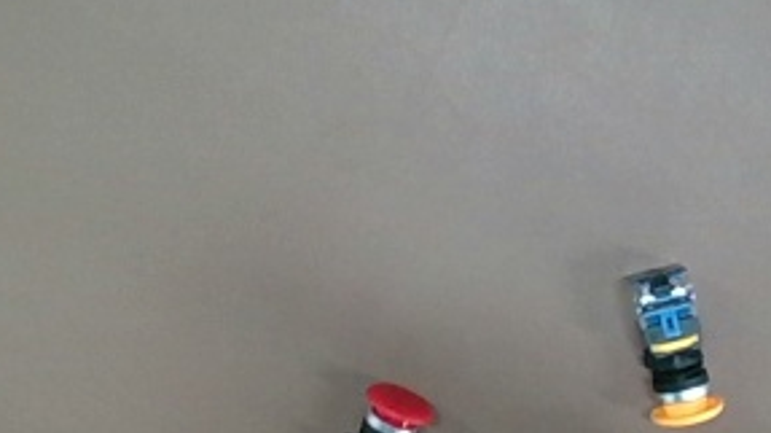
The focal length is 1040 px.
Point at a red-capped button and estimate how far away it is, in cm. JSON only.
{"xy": [393, 404], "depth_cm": 54.5}
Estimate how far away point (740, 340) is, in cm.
55.9
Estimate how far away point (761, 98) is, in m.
0.54
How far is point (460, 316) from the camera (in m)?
0.57
